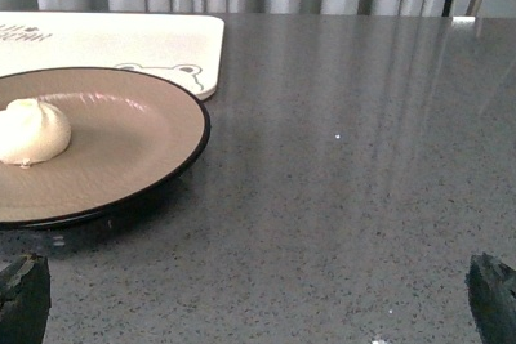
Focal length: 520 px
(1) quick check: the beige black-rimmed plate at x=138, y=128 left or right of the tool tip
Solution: left
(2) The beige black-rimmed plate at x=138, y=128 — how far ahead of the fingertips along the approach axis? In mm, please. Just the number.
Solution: 288
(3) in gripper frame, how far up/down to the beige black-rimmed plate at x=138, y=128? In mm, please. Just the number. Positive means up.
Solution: -118
